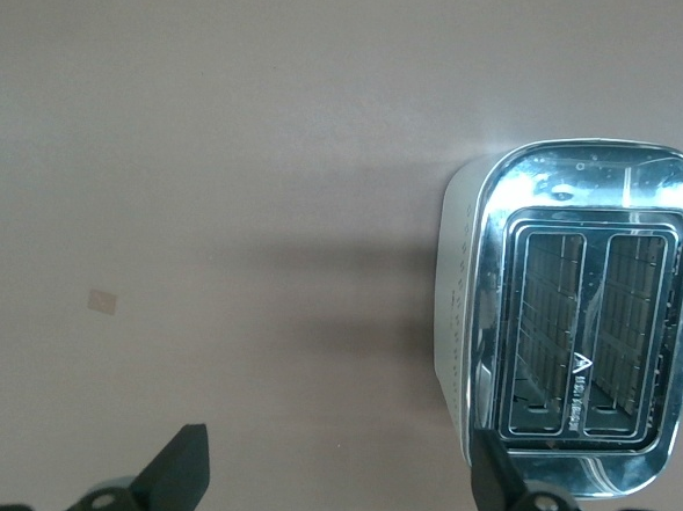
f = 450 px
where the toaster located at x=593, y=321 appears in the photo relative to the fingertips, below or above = Above.
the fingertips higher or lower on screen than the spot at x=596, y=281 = Lower.
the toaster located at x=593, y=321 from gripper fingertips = 206 mm.
